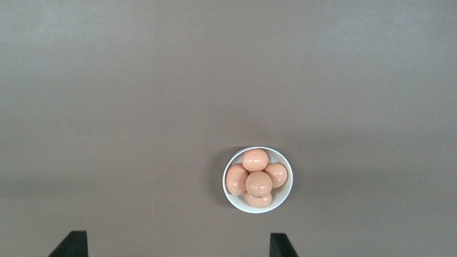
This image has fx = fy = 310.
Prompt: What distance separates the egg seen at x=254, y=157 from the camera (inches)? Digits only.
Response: 20.3

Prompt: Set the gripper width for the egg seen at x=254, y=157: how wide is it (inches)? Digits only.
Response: 1.7

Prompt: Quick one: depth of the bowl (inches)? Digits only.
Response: 21.3

